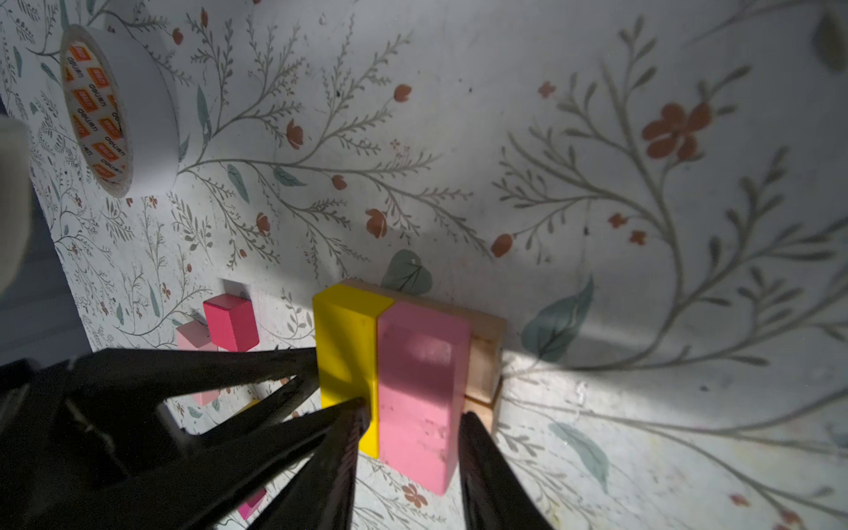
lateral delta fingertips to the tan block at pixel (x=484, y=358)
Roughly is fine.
3 centimetres right
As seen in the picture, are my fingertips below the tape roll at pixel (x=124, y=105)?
yes
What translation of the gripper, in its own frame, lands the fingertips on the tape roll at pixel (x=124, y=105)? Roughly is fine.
15 centimetres left, 8 centimetres up, 12 centimetres forward
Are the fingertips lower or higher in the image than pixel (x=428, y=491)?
higher
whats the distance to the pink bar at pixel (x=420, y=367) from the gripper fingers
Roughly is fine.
2 centimetres
